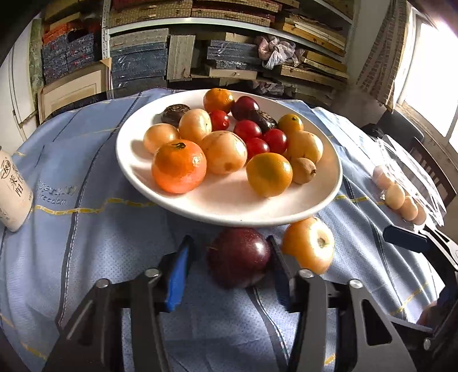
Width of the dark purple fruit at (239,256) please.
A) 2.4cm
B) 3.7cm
B)
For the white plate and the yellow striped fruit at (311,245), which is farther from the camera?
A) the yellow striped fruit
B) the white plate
B)
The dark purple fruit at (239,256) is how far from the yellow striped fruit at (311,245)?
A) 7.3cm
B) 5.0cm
B)
